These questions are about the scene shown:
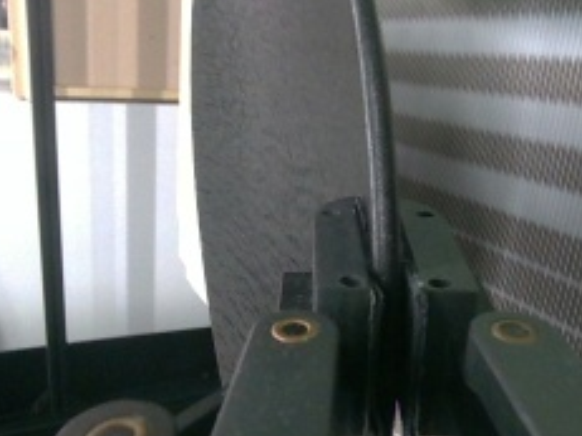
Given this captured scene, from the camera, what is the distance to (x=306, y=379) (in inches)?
2.49

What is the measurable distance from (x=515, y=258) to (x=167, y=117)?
1402 millimetres

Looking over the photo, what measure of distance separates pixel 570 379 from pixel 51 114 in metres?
1.164

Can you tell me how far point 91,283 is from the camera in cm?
146.3

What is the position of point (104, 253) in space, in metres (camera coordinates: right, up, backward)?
(-0.488, -0.093, -1.462)

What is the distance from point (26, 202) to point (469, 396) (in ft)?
4.696

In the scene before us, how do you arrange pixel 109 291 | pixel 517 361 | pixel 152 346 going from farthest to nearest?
pixel 109 291 → pixel 152 346 → pixel 517 361

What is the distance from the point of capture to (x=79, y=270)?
1442 mm

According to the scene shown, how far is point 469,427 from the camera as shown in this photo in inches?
2.92

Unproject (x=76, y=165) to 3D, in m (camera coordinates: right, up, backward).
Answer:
(-0.533, 0.132, -1.391)

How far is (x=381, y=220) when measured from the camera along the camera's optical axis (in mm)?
85

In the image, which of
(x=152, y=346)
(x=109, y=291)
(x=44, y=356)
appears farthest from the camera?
(x=109, y=291)

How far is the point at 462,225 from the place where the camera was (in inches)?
7.03

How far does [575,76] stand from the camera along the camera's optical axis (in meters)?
0.138

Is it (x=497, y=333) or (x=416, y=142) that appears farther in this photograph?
(x=416, y=142)

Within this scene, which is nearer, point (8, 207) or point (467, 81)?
point (467, 81)

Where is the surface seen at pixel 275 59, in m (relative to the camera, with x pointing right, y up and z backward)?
(-0.004, 0.048, -0.164)

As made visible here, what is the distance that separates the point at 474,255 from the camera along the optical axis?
0.571ft

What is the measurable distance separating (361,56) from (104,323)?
60.46 inches

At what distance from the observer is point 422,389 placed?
3.05 inches

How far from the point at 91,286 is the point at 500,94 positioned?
4.742 ft

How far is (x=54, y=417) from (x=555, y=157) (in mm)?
1289

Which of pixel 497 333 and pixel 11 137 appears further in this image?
pixel 11 137
